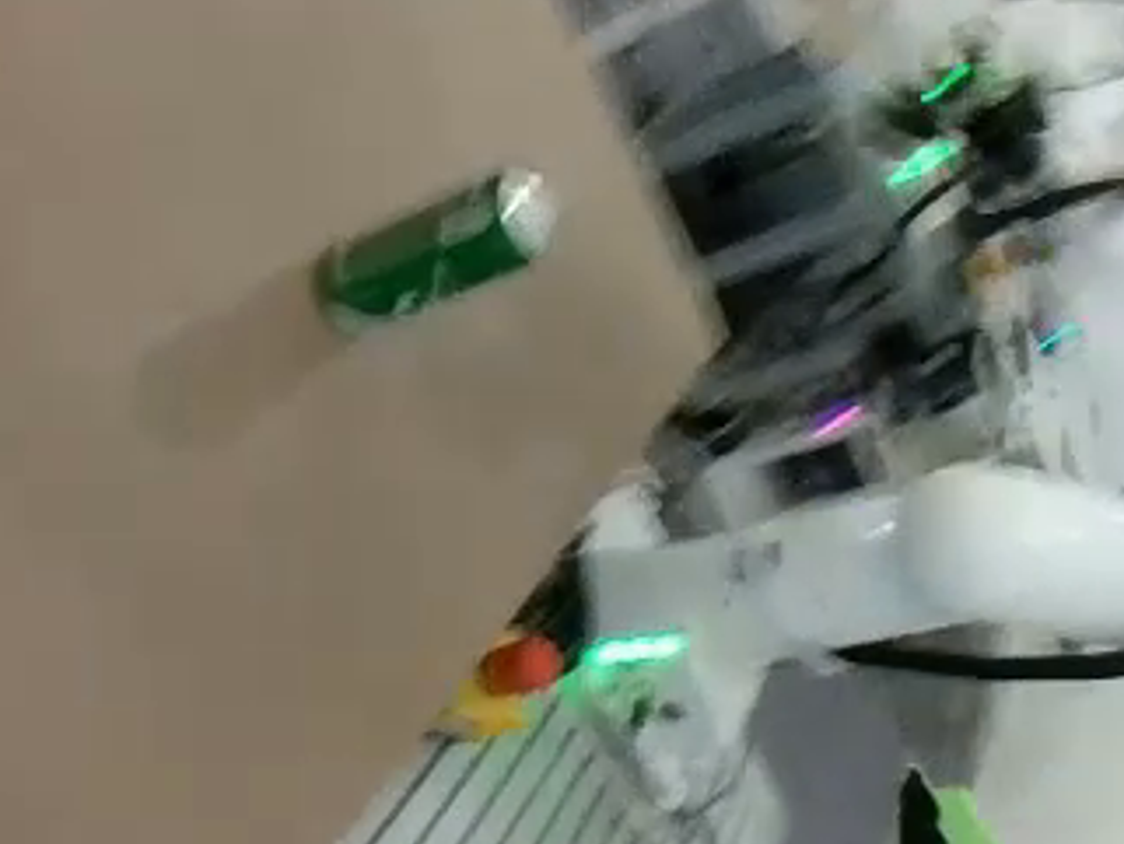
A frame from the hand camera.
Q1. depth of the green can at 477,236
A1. approximately 624 millimetres

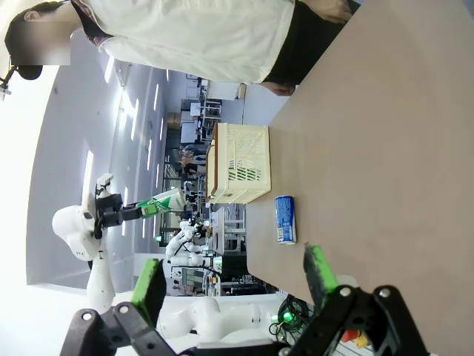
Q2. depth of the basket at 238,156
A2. approximately 951 millimetres

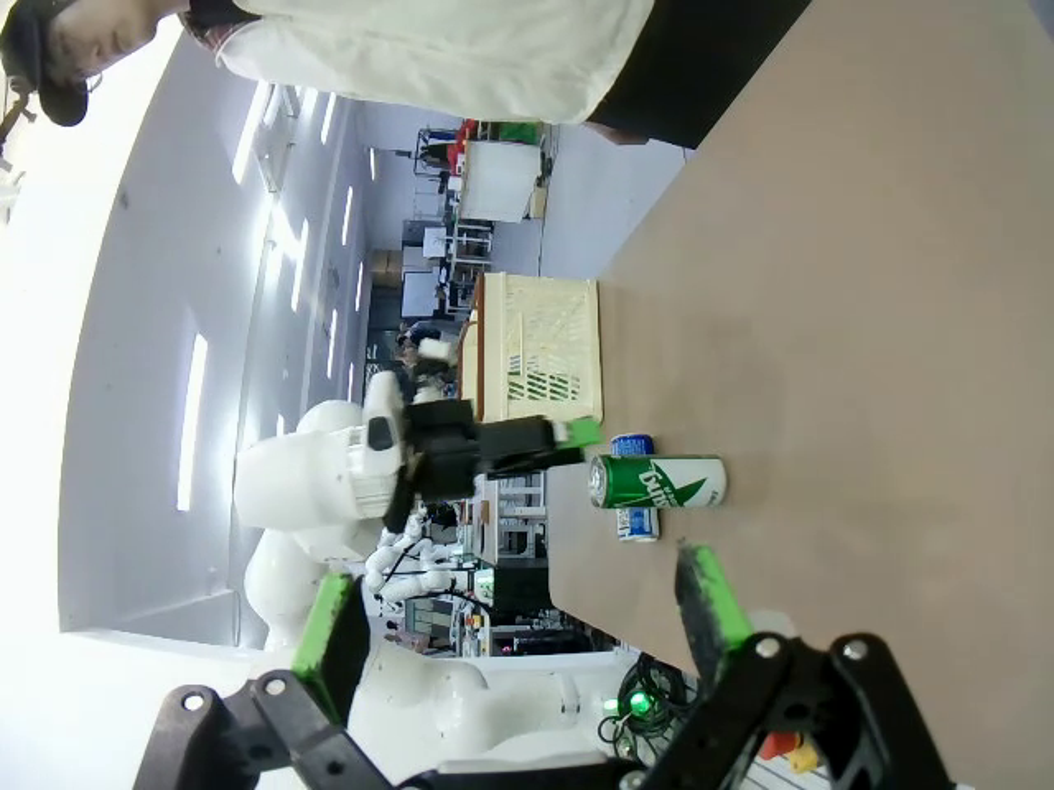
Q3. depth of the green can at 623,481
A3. approximately 557 millimetres

